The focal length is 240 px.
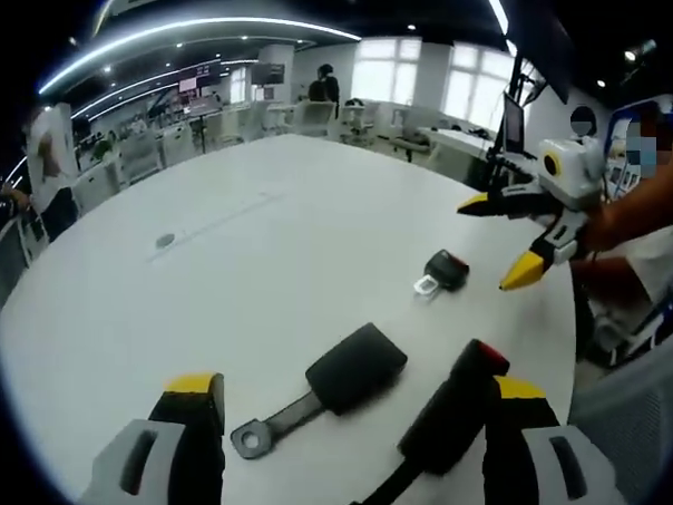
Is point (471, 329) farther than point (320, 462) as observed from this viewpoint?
Yes

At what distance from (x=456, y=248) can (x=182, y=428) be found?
1.282 ft

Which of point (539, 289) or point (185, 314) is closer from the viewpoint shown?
point (185, 314)

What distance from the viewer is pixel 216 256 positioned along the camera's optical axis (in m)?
0.294

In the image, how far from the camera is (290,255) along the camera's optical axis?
30.6cm

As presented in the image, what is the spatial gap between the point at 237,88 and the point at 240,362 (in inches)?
217.43

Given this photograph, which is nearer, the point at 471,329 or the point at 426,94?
the point at 471,329

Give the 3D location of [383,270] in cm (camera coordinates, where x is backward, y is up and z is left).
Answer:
(-29.4, -2.2, -6.0)

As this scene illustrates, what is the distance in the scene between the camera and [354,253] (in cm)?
31.7

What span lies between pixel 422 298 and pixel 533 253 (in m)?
0.137

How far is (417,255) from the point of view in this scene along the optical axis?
322 millimetres

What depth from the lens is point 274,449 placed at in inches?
5.03

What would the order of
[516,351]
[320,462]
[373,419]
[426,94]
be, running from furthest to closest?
[426,94] > [516,351] > [373,419] > [320,462]

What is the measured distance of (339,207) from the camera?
1.362 feet

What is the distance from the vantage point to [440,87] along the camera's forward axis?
3635 mm

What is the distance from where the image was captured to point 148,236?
0.321m

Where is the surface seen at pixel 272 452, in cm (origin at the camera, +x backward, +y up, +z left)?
(-12.6, -14.9, 5.2)

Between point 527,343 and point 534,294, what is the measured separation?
0.108 meters

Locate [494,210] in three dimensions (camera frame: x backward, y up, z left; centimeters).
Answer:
(-23.9, 5.5, -19.1)

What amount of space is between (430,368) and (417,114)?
16.490 ft

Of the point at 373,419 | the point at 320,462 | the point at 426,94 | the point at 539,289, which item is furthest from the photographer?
the point at 426,94

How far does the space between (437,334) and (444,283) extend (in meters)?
0.073

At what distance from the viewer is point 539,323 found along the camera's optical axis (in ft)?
0.731
